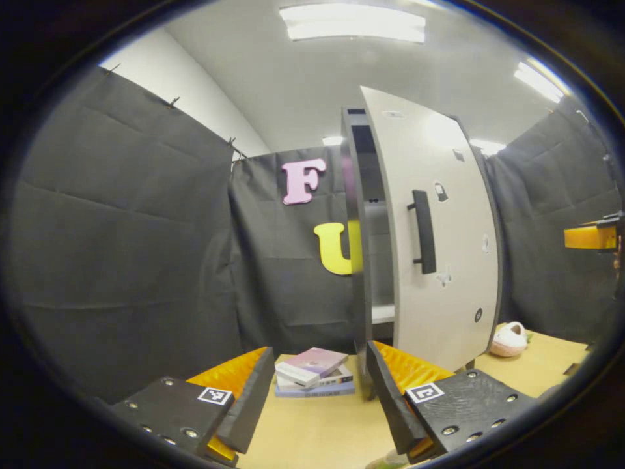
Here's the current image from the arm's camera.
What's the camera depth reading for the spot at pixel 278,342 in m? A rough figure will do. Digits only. 0.98
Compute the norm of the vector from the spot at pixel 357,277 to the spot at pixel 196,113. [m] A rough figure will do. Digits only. 1.95
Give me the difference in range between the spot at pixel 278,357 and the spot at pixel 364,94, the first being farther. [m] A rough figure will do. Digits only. 0.65
